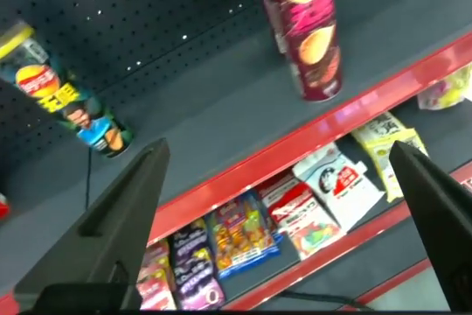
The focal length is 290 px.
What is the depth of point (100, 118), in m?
0.445
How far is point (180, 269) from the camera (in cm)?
78.2
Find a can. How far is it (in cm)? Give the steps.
Position in the image: (26, 66)
Edge pixels: (42, 109), (73, 74)
Span in pixels = √((73 - 42)² + (109 - 74)²) = 47 px
Real span ≈ 6.4 cm
Distance = focal length × real span / span in pixels = 290 × 6.4 / 47 = 39.5 cm
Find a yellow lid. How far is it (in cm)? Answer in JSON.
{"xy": [3, 44], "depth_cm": 34.6}
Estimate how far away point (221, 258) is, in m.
0.736
